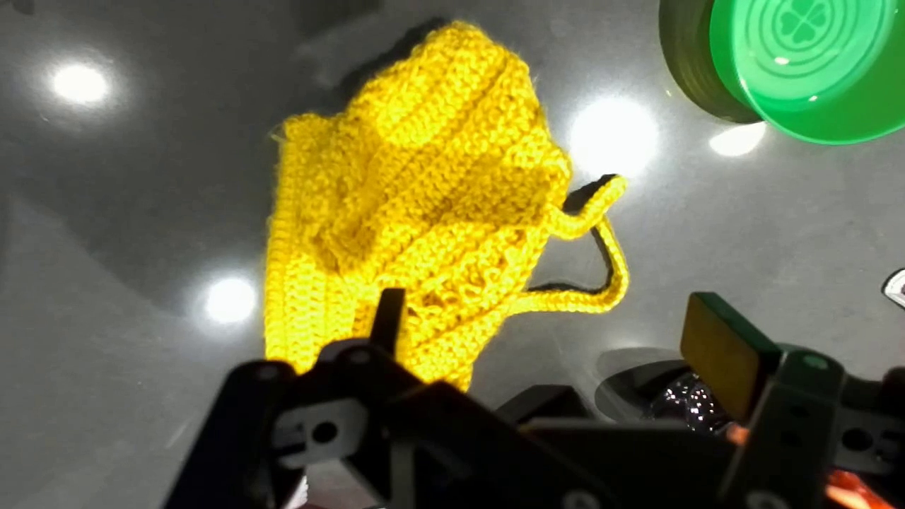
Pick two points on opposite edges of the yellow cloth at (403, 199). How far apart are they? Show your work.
Real size ≈ 13.7 cm
Edges: (348, 106), (488, 340)
Apparent size = √((488 − 348)² + (340 − 106)²) = 273 px
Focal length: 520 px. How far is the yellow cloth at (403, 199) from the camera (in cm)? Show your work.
Depth = focal length × real size ÷ apparent size = 520 × 13.7 ÷ 273 = 26.1 cm
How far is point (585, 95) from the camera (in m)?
0.288
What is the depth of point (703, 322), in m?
0.150
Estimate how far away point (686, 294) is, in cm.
32.4
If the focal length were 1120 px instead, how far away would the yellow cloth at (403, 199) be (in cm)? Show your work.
Depth = focal length × real size ÷ apparent size = 1120 × 13.7 ÷ 273 = 56.2 cm
